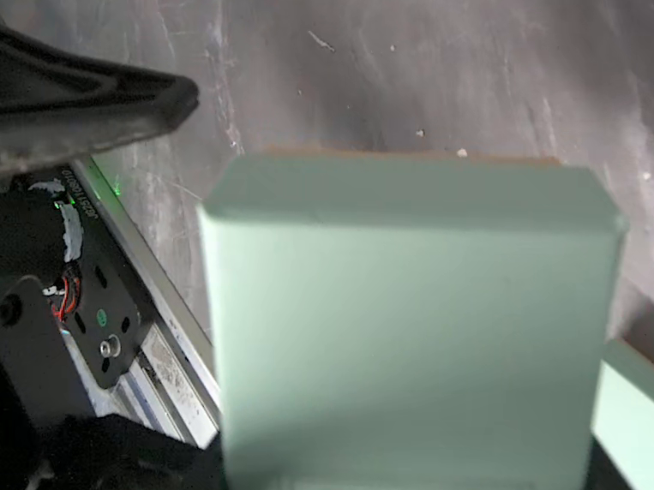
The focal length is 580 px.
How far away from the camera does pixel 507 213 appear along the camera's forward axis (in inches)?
2.83

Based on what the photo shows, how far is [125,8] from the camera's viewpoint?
1.190 feet

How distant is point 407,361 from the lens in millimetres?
79

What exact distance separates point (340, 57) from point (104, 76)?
15.8 cm

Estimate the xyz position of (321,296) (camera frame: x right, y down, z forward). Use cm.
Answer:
(0.0, 0.5, 7.7)

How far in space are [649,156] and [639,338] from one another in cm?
5.9

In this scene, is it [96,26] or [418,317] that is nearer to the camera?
[418,317]

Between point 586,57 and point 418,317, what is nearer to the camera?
point 418,317

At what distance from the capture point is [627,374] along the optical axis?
183 mm

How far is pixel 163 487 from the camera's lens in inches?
7.63

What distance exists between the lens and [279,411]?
0.279 ft

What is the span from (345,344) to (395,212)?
1.8 cm

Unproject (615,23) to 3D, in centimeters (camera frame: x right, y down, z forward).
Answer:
(10.1, -7.2, 18.4)

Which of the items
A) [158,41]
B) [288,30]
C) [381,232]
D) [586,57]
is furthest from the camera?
[158,41]

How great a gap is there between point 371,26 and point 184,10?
134mm

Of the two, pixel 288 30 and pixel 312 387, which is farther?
pixel 288 30

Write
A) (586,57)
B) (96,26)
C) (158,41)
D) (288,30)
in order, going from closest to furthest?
(586,57), (288,30), (158,41), (96,26)

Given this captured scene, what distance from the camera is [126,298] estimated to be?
1.259ft

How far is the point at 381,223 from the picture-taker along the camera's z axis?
0.237 feet

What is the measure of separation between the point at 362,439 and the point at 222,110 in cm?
25.9

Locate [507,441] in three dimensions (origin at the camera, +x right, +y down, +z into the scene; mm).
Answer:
(25, 24, 83)

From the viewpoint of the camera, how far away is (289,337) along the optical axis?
8.0cm
